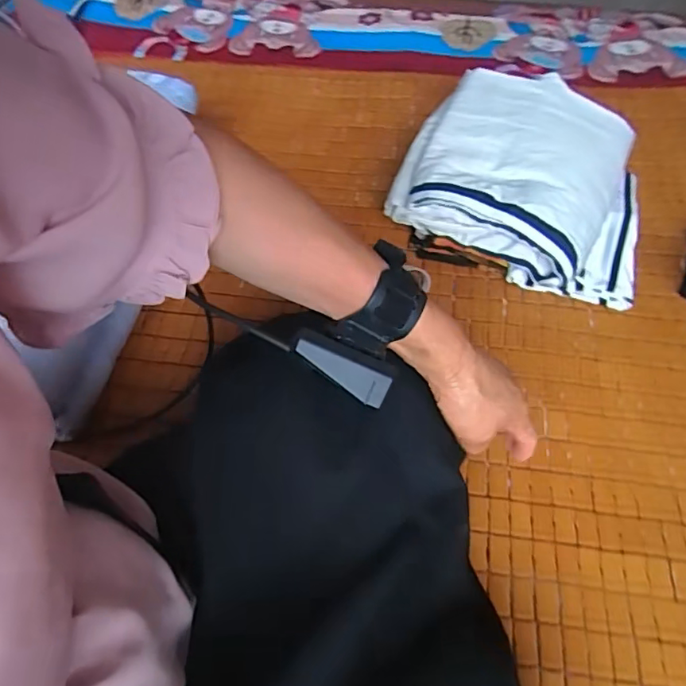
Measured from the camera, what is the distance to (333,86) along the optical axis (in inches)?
36.03

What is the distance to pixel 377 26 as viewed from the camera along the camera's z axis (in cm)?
101.6

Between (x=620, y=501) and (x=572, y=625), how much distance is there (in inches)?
5.13

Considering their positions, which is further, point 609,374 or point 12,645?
point 609,374

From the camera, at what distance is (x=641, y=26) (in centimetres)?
96.7

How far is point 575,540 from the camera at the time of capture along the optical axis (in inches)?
19.81

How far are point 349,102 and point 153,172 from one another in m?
0.707

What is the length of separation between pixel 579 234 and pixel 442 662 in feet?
1.519

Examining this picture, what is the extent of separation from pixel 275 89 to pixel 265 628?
33.25 inches

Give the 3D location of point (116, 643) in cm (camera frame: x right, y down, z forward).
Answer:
(-11.1, 14.7, 26.4)

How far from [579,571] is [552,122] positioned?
51.3 centimetres

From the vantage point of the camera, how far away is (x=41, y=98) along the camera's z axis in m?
0.200

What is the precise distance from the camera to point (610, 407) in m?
0.582

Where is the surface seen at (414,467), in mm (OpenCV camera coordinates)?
(55, 95, 415)

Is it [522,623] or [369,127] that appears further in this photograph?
[369,127]

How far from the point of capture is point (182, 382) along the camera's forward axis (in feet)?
1.970

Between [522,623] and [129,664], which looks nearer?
[129,664]

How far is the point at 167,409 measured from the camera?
0.579 meters

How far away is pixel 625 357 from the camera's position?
0.616 metres

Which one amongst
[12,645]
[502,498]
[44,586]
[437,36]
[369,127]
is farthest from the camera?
[437,36]

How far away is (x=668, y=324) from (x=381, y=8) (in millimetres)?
783

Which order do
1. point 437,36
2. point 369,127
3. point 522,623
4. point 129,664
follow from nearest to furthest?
point 129,664
point 522,623
point 369,127
point 437,36

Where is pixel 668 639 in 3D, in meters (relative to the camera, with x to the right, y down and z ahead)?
(0.275, 0.251, 0.456)
